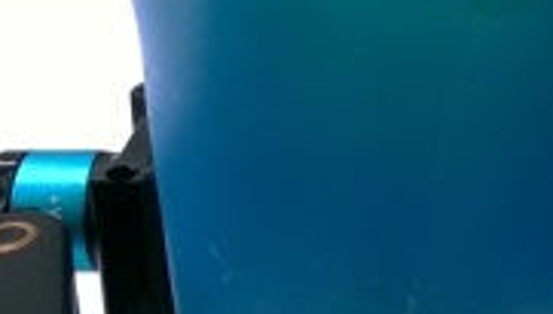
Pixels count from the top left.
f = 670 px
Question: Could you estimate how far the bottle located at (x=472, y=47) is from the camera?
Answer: 4.7 centimeters

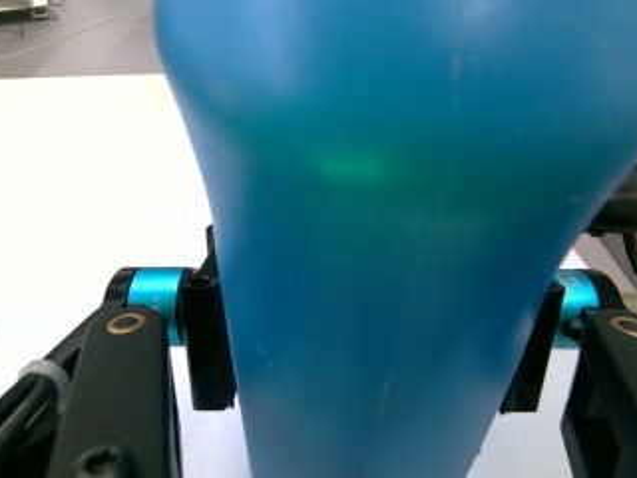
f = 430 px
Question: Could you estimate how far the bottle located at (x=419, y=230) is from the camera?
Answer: 5.3 centimeters

